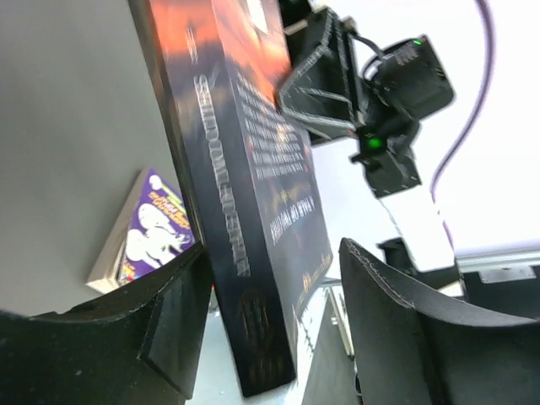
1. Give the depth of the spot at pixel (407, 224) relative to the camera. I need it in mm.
445 millimeters
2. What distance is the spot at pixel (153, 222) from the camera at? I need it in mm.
492 millimeters
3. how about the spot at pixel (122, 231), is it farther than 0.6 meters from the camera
no
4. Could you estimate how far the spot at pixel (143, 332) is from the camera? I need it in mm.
72 millimeters
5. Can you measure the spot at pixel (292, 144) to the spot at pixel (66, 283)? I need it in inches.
13.0 inches
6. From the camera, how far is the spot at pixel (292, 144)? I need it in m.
0.205 meters
